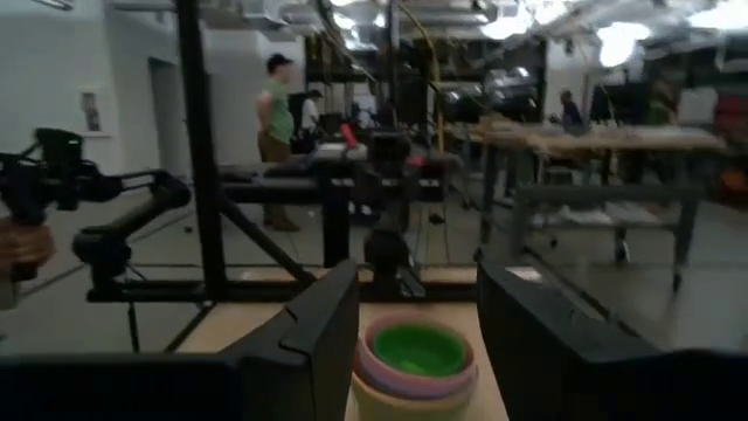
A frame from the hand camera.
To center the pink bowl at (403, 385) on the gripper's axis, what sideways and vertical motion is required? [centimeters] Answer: 2.0 centimeters to the right, then 28.0 centimeters down
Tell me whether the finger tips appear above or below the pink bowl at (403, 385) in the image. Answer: above
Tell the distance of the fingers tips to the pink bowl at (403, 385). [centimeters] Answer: around 36.7 centimeters
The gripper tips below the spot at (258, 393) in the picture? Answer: no
